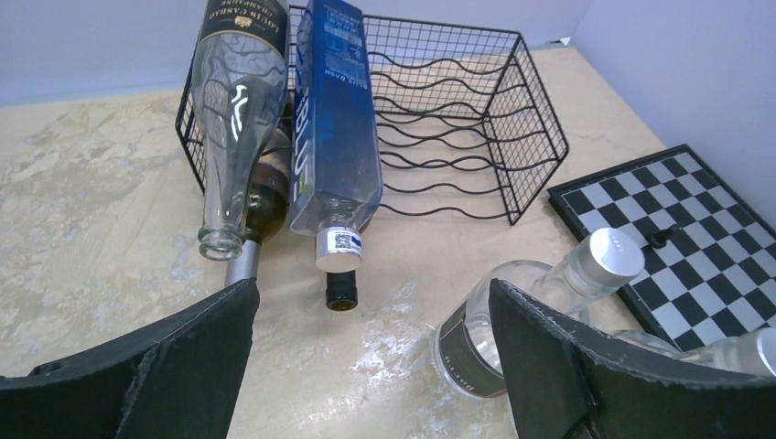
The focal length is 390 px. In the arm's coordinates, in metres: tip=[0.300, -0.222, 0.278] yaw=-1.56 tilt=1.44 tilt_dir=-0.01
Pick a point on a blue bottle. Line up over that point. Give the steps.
Blue bottle: pixel (335, 176)
Where the gripper would land: (336, 407)
Error right in the picture ≈ -0.021 m
Error up in the picture ≈ 0.130 m
Picture right, in the arm's axes = (cos(yaw), sin(yaw)) = (cos(-1.56), sin(-1.56)) = (0.011, -1.000)
Picture up, in the arm's axes = (-sin(yaw), cos(yaw)) = (1.000, 0.011)
Move = error right × picture right + error up × picture up = -0.021 × (0.011, -1.000) + 0.130 × (1.000, 0.011) = (0.130, 0.022) m
Goal = tip + move = (0.300, -0.222) + (0.130, 0.022) = (0.430, -0.200) m
Distance to move = √(0.130² + 0.022²) = 0.132 m
Lined up already (within 0.02 m)? 0.132 ≥ 0.02, so no
